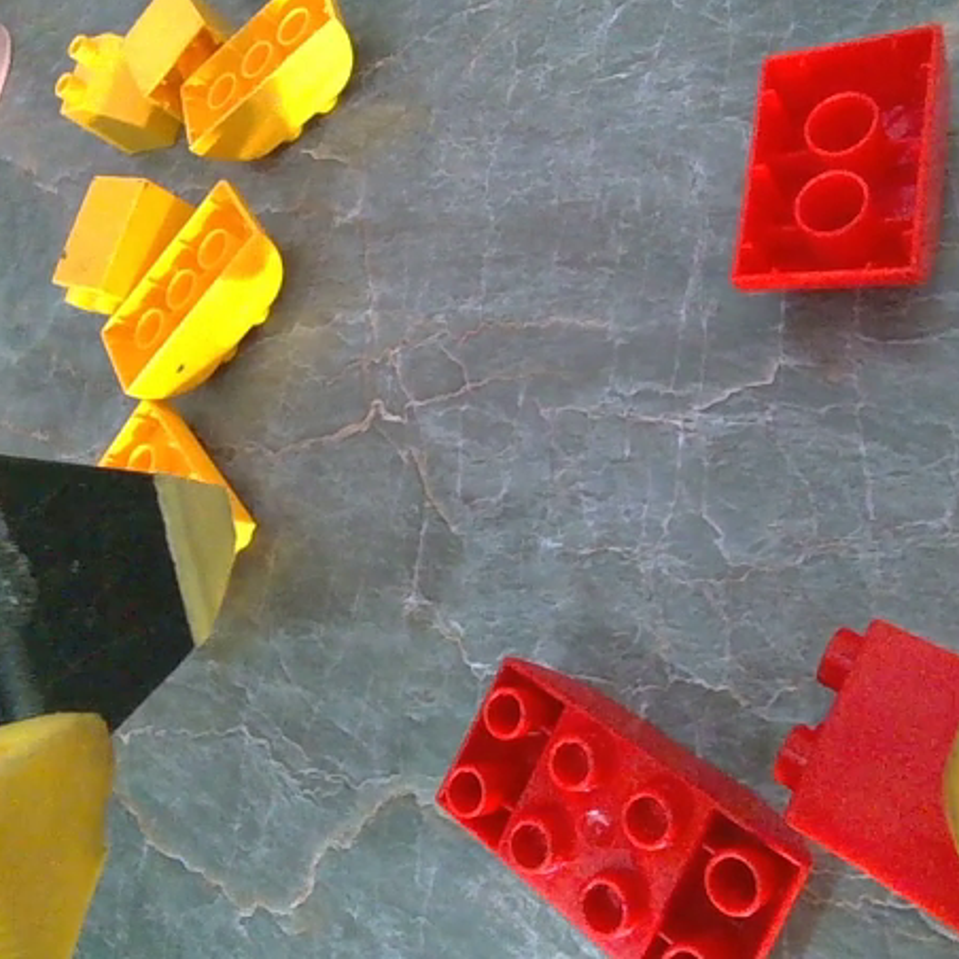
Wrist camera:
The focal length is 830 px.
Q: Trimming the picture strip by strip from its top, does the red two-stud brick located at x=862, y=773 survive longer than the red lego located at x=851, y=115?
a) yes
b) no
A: a
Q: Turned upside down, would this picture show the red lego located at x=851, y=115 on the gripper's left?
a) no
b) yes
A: b
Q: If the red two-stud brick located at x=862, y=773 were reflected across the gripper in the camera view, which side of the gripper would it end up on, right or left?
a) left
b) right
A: a
